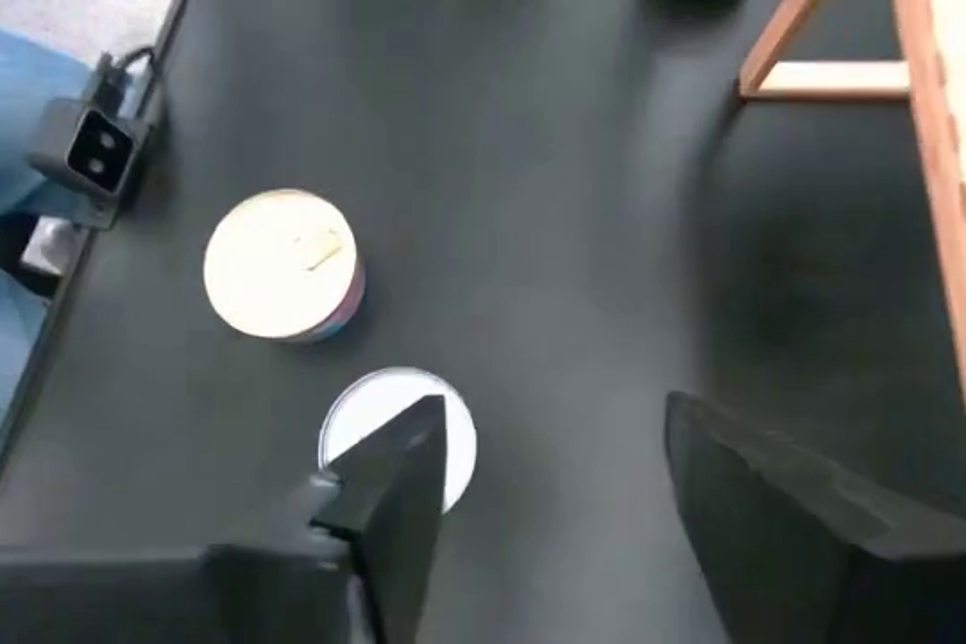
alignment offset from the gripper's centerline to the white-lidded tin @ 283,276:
left 13.1 cm and down 3.5 cm
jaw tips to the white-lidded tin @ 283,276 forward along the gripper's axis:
21.8 cm
